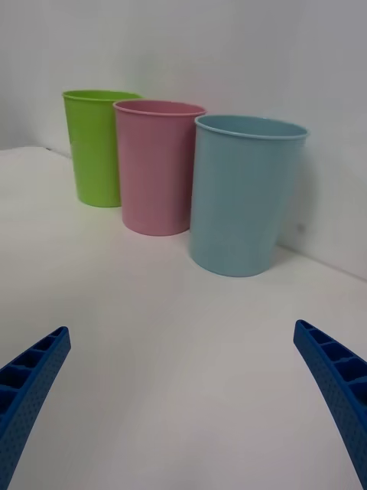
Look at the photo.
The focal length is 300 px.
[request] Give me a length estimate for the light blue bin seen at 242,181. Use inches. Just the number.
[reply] 10.3
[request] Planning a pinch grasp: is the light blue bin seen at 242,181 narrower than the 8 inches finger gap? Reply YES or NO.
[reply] YES
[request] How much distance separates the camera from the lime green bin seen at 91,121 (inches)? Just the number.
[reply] 22.4
